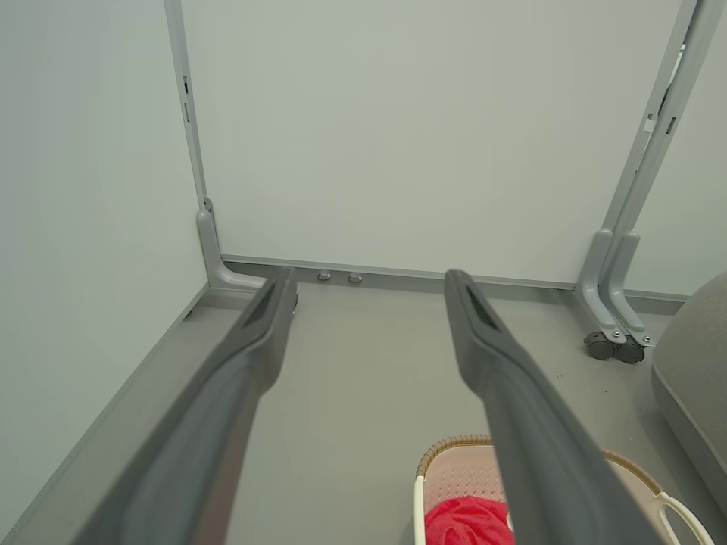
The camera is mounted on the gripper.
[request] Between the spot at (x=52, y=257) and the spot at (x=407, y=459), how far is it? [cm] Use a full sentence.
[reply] The segment joining the spot at (x=407, y=459) and the spot at (x=52, y=257) has a length of 58.2 cm.
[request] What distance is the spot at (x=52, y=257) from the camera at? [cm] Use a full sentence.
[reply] Seen from the camera, the spot at (x=52, y=257) lies at a depth of 42.8 cm.
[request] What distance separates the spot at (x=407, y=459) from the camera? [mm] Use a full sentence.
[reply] The distance from the camera to the spot at (x=407, y=459) is 614 mm.
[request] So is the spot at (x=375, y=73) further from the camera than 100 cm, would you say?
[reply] No
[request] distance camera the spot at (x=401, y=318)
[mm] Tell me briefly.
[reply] The depth of the spot at (x=401, y=318) is 915 mm.
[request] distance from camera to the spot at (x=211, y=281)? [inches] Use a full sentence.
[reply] The spot at (x=211, y=281) appears at a camera distance of 33.4 in.
